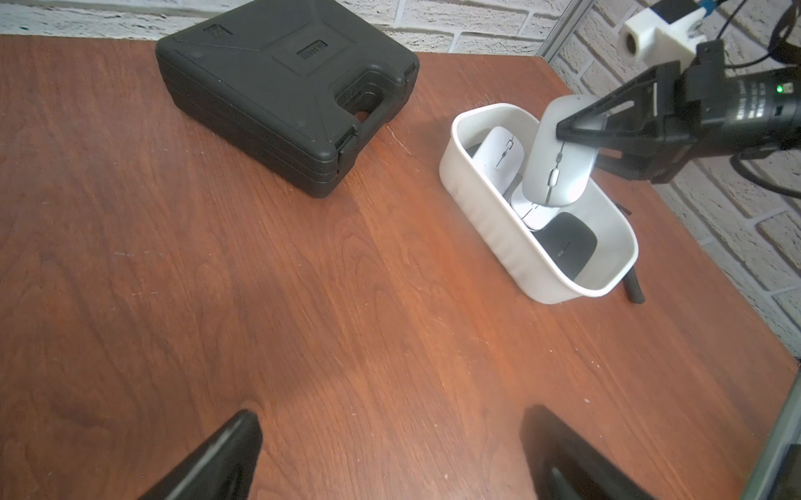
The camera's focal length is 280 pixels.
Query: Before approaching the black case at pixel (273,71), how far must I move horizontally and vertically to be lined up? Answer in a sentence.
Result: Pointing the fingers straight at the black case calls for a shift of 0.118 m left and 0.115 m up.
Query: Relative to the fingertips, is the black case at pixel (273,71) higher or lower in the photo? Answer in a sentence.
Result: The black case at pixel (273,71) is higher in the photo.
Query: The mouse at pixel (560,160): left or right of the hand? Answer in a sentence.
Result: To reach the mouse at pixel (560,160), the hand has to go right.
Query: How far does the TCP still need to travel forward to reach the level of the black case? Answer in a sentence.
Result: To be level with the black case, the gripper must still advance 0.260 m.
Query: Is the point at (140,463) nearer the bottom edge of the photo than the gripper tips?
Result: Yes.
